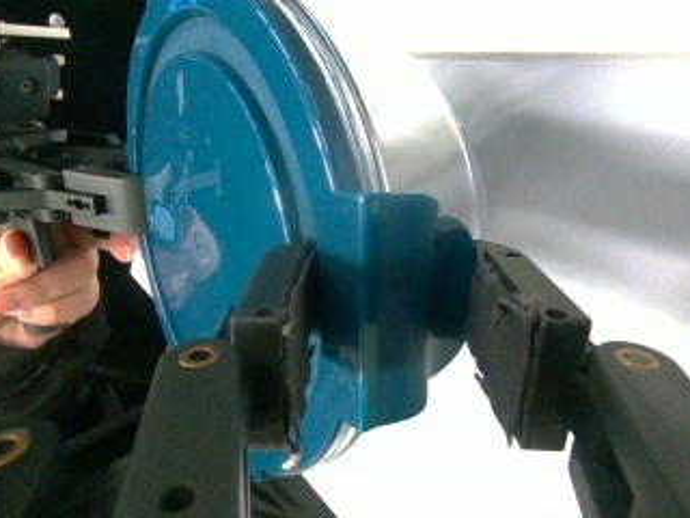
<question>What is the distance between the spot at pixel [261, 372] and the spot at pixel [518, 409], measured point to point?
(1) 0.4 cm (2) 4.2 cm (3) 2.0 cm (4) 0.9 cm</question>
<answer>(2)</answer>
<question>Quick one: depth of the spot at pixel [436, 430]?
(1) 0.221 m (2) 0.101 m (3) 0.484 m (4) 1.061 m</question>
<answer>(1)</answer>
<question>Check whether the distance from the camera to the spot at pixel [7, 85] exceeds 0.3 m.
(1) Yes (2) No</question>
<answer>(2)</answer>
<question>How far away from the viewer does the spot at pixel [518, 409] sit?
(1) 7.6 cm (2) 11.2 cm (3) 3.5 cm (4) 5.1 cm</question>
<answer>(1)</answer>
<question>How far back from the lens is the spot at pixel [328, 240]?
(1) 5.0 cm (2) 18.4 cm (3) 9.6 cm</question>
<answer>(3)</answer>
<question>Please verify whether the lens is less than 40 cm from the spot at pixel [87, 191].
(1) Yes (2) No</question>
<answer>(1)</answer>
